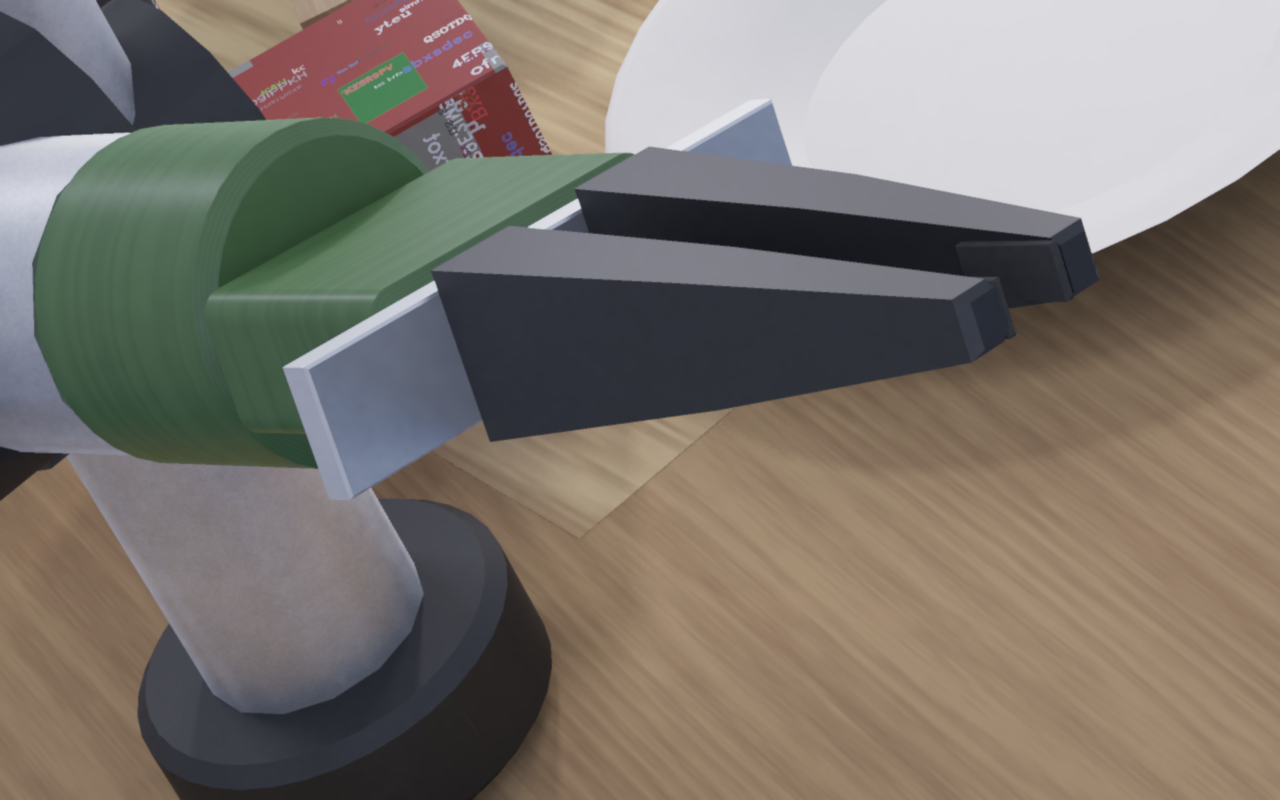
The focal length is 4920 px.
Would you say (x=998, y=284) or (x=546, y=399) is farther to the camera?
(x=546, y=399)

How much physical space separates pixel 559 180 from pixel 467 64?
1.483ft

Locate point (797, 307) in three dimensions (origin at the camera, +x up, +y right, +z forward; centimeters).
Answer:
(1.3, 2.3, 71.0)

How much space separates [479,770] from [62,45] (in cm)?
20.9

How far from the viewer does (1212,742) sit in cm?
106.6

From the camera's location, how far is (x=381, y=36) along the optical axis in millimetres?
1266

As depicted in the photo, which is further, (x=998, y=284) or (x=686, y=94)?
(x=686, y=94)

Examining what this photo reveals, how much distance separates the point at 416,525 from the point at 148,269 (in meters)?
0.37

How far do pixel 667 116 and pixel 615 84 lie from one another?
0.02 m

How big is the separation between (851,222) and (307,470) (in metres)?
0.40

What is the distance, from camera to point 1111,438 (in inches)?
45.57

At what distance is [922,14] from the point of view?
131.5 centimetres

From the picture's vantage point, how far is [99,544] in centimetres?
128.7

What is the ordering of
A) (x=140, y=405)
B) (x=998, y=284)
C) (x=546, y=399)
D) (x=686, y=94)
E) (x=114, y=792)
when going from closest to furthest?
(x=998, y=284)
(x=546, y=399)
(x=140, y=405)
(x=114, y=792)
(x=686, y=94)

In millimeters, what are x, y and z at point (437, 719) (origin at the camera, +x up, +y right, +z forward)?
(-73, -47, 1131)

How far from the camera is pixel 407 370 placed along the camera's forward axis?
75.3 cm

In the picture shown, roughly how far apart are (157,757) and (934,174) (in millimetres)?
257

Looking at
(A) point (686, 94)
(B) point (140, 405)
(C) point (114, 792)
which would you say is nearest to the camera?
(B) point (140, 405)

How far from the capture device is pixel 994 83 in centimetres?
127.8

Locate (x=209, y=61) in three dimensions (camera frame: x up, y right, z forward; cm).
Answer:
(7.3, -9.3, 106.9)

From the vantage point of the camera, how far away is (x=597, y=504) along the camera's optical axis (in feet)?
3.99

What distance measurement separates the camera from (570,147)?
4.399 ft

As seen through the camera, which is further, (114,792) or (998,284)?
(114,792)
